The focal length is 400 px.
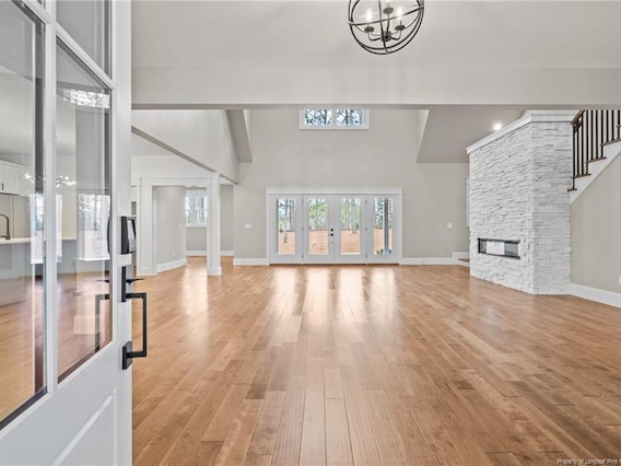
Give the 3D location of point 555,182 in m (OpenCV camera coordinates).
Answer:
(3.90, -0.81, 6.15)

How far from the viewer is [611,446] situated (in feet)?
6.28

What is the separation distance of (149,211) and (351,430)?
8173mm

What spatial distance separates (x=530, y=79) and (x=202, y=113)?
238 inches

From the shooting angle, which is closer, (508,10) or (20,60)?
(20,60)

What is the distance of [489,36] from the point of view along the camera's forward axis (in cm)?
368

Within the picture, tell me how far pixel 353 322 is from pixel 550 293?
3.71 meters

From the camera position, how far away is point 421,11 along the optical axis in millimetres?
2789

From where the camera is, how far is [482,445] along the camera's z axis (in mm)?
1945

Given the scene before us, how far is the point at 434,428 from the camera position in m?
2.12

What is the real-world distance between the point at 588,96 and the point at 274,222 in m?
8.59

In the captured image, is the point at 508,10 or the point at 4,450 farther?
the point at 508,10

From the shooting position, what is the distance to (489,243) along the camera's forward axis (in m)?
7.83

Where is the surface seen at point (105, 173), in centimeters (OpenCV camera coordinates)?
(-54, -16, 106)

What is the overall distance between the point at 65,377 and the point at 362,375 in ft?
7.84

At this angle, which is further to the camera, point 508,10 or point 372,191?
point 372,191

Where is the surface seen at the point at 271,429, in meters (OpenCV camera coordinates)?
(-0.21, 1.06, 2.16)

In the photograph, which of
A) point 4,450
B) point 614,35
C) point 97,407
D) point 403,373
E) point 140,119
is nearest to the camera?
point 4,450

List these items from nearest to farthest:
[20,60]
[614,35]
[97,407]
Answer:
[20,60] < [97,407] < [614,35]

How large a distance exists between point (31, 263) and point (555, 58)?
4686 millimetres

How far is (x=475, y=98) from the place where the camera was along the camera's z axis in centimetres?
408

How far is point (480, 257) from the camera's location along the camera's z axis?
8.23 metres

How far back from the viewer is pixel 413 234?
37.3 feet
